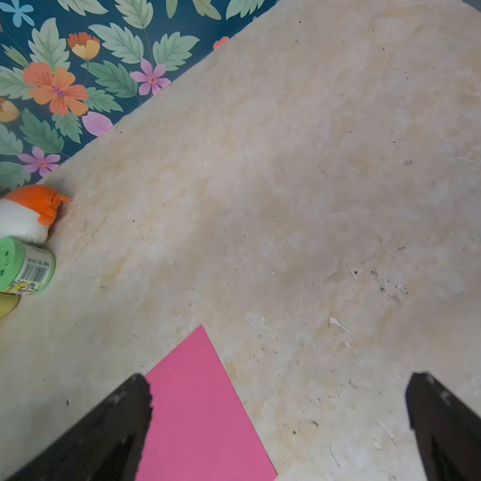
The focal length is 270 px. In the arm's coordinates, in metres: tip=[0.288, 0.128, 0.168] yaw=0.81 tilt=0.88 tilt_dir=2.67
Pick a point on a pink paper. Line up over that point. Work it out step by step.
Pink paper: pixel (203, 443)
Going straight down, the gripper lands at: (336, 363)
Gap right in the image ≈ -0.128 m
Gap up in the image ≈ -0.067 m
Image right, in the arm's axes = (cos(yaw), sin(yaw)) = (cos(0.81), sin(0.81)) = (0.689, 0.724)
Image up, in the arm's axes = (-sin(yaw), cos(yaw)) = (-0.724, 0.689)
Move = gap right × image right + gap up × image up = -0.128 × (0.689, 0.724) + (-0.067) × (-0.724, 0.689) = (-0.040, -0.139) m
New position = tip + move = (0.288, 0.128) + (-0.040, -0.139) = (0.248, -0.011) m
Length of the move = √((-0.040)² + (-0.139)²) = 0.145 m
Lined up before the move (within 0.02 m)? 0.145 ≥ 0.02, so no
